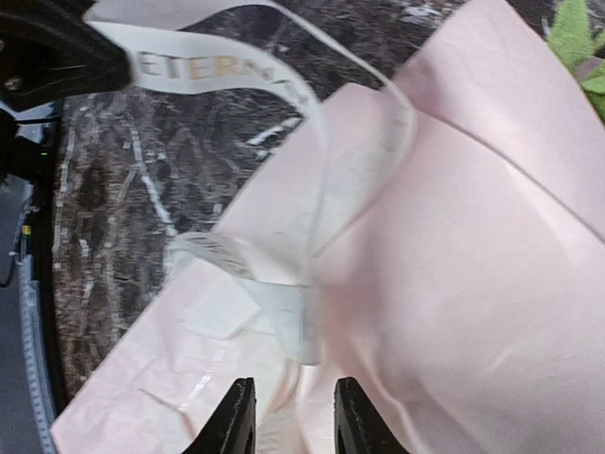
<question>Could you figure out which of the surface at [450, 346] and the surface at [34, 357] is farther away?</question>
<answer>Looks like the surface at [34, 357].</answer>
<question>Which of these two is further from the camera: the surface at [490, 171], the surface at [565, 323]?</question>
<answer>It would be the surface at [490, 171].</answer>
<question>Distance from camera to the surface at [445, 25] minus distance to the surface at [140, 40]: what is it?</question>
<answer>by 0.040 meters</answer>
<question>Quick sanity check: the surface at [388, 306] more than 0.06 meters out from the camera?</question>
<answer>yes</answer>
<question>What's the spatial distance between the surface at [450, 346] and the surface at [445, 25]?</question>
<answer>Around 0.139 meters, point to point.</answer>
